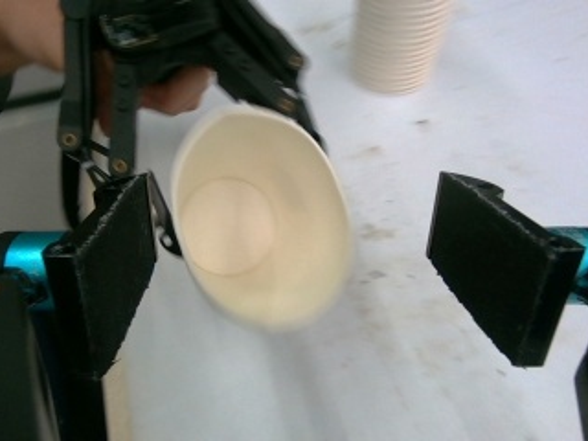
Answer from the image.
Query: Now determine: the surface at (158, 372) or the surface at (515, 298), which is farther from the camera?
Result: surface at (158, 372)
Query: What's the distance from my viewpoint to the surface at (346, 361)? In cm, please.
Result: 22.6
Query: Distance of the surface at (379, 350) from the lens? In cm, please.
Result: 23.0
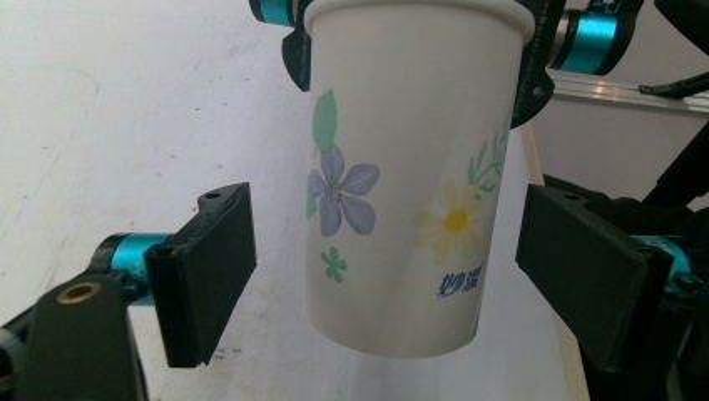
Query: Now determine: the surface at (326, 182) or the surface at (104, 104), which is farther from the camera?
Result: surface at (104, 104)
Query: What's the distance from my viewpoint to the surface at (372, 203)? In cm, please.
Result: 8.4
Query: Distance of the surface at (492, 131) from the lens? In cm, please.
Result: 8.3
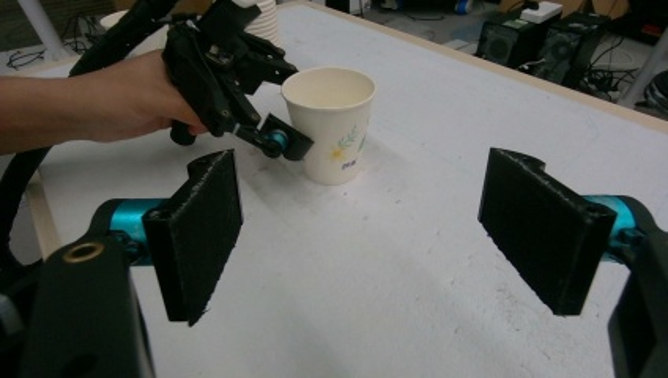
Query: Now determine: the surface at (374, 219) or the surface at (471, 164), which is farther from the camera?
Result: surface at (471, 164)
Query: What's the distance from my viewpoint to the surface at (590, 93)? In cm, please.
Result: 165.1
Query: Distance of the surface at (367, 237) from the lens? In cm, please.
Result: 25.8
